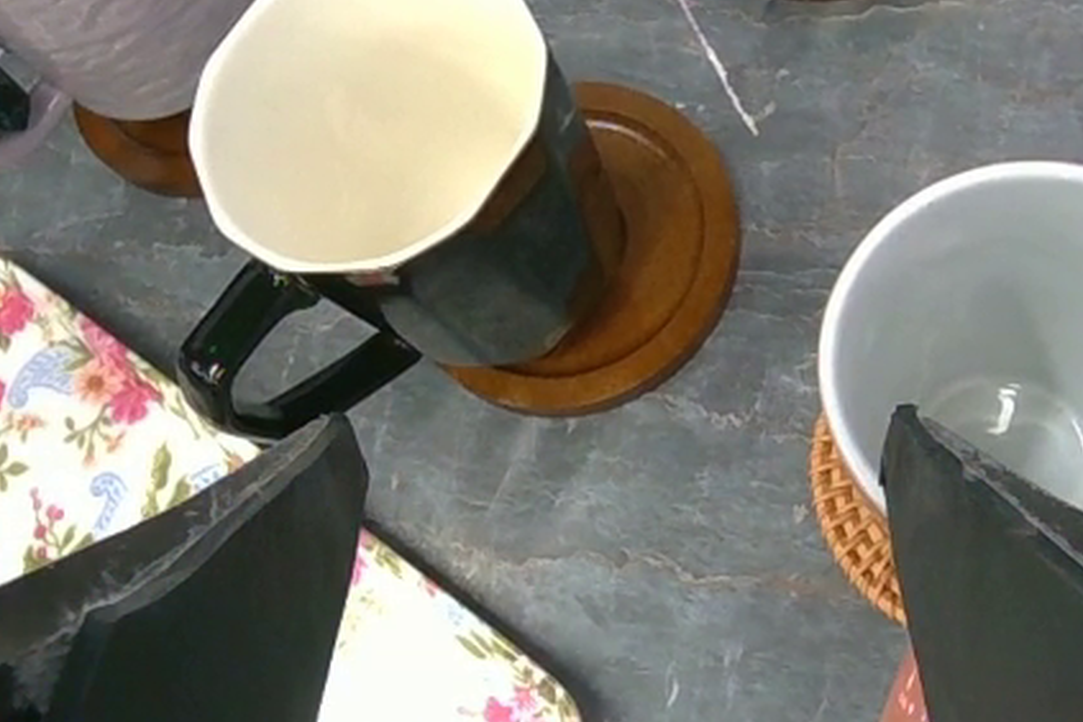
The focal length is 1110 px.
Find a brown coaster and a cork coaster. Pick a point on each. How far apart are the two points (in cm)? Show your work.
Brown coaster: pixel (641, 336), depth ≈ 32.8 cm
Cork coaster: pixel (851, 536), depth ≈ 30.1 cm
Difference in the image plane ≈ 7.8 cm
Depth difference = 32.8 - 30.1 = 2.7 cm
Total distance = √(difference in the image plane² + depth difference²) = √(7.8² + 2.7²) = 8.3 cm
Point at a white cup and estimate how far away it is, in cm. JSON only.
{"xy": [1048, 311], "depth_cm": 26.0}
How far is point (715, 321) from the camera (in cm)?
33.4
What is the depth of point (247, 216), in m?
0.24
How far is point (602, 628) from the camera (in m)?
0.31
